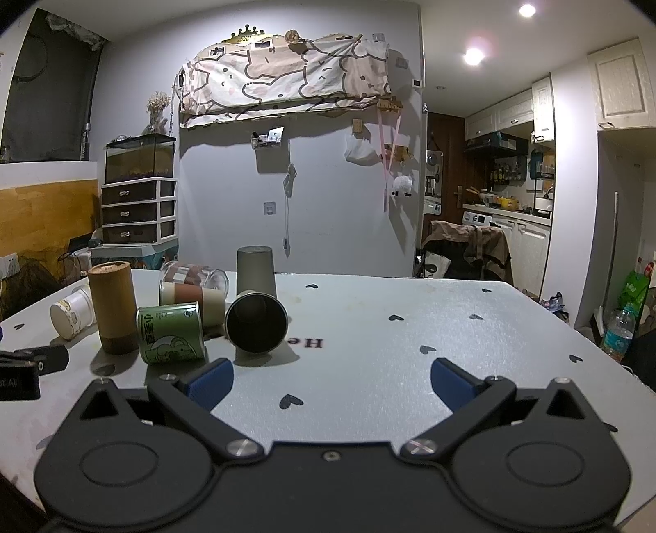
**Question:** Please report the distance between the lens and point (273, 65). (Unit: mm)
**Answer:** 1092 millimeters.

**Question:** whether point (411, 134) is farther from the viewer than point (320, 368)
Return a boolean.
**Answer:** True

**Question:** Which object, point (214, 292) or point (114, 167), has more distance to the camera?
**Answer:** Point (114, 167).

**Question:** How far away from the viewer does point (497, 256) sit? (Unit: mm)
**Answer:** 1303 millimeters.

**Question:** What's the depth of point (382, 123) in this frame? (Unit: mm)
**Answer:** 1183 millimeters.

